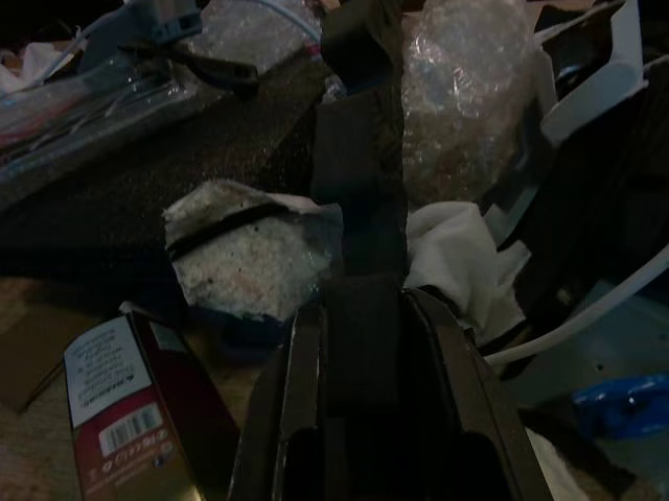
How far does the barcode at pixel column 131, row 418 lie from the point of view of this shot? 14.6 cm
In three-dimensional space, how far apart are the barcode at pixel column 131, row 418 and the surface at column 218, row 122? 14.2 cm
Is the separation between the surface at column 314, row 213 and the camera under 5.9 cm? Yes or no? no
